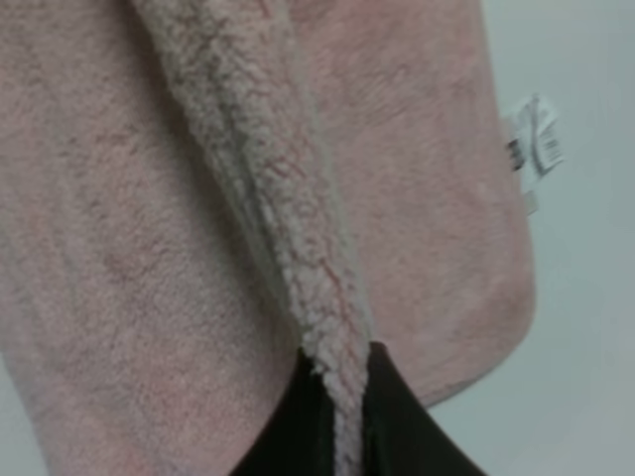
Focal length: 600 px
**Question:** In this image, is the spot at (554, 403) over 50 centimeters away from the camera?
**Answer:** no

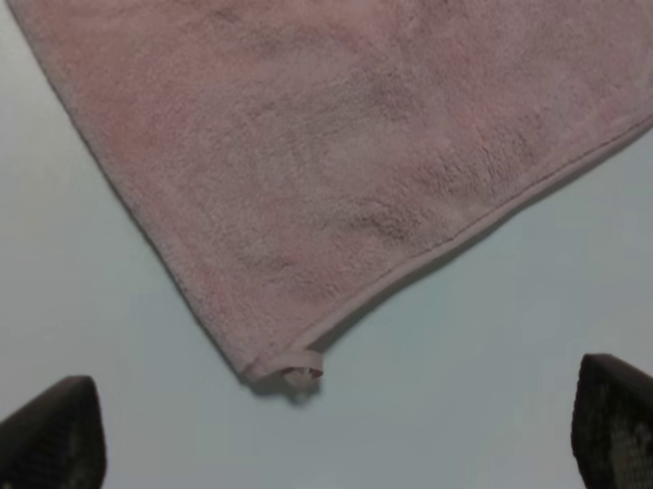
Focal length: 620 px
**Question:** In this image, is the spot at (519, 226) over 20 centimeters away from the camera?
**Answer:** yes

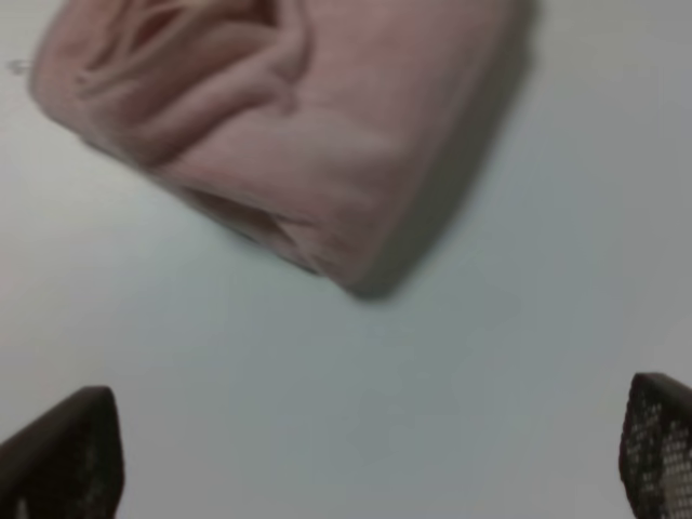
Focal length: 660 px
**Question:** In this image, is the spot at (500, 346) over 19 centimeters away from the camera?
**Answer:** yes

